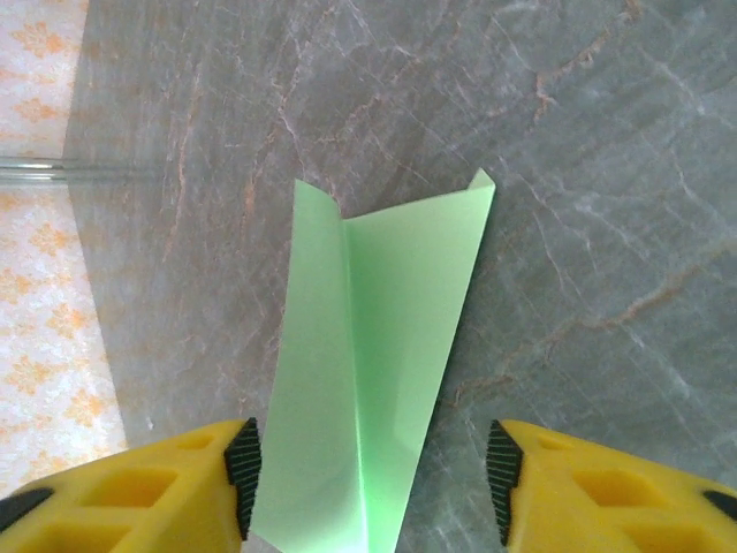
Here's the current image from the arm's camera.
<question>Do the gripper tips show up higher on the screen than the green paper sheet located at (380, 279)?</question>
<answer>no</answer>
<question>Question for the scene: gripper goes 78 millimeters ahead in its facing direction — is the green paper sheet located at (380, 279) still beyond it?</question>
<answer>yes</answer>
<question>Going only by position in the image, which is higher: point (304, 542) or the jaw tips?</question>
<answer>the jaw tips</answer>
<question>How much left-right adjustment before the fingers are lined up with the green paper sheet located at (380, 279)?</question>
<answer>3 millimeters right</answer>
